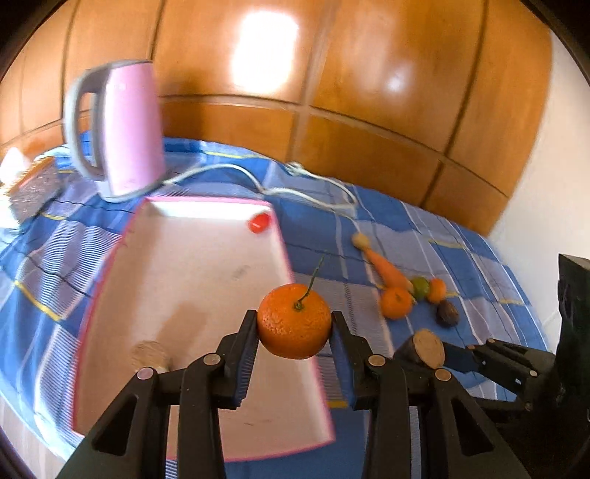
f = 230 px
| farther object (the tray near [207, 265] | the carrot near [387, 267]) | The carrot. |
| farther object (pixel [432, 266] | the kettle near [122, 125]) | Pixel [432, 266]. |
| farther object (pixel [456, 355] | pixel [365, 77]) | Pixel [365, 77]. |
| farther object (pixel [243, 273] | pixel [257, 226]) | Pixel [257, 226]. |
| farther object (pixel [246, 333] | pixel [169, 317]) | Pixel [169, 317]. |
